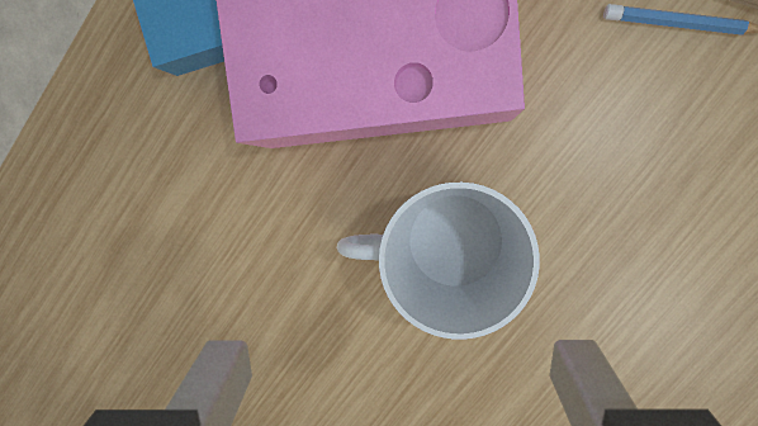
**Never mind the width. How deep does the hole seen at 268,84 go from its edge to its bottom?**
0.013 m.

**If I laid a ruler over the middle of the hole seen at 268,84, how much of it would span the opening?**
0.012 m.

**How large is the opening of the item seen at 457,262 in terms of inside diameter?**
0.090 m.

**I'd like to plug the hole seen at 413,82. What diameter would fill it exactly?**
0.025 m.

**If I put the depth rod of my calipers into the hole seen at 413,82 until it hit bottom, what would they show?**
0.011 m.

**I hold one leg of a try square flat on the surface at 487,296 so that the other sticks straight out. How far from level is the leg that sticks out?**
6°.

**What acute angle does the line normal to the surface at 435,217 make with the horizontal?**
90°.

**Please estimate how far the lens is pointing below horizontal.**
81°.

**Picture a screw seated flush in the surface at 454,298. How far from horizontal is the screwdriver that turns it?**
7°.

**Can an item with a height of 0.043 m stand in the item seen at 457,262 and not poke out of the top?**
Yes.

